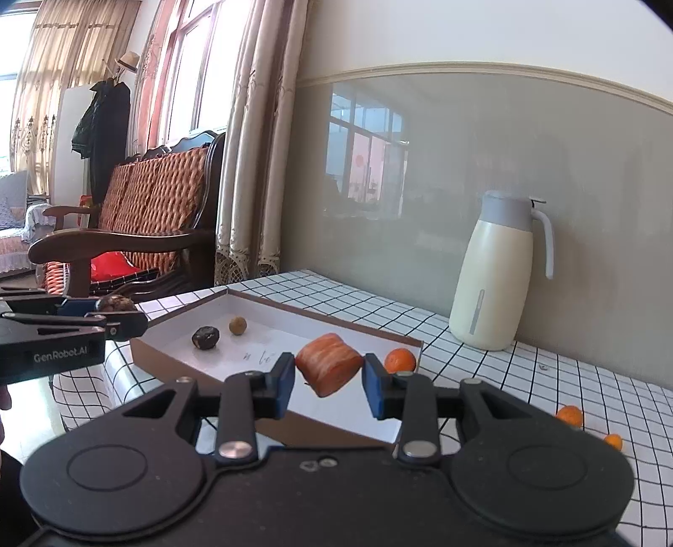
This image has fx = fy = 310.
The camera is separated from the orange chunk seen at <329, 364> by 0.129 m.
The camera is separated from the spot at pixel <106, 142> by 1.706 m.
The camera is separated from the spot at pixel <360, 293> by 0.732 m.
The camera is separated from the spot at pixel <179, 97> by 1.554 m.
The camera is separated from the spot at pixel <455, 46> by 0.525 m.
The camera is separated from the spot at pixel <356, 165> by 0.747 m.
